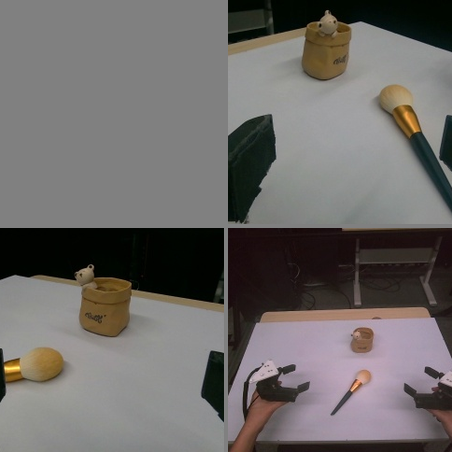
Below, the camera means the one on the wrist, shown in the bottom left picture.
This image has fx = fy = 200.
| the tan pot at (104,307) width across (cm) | 8 |
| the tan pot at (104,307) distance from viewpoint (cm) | 30 |
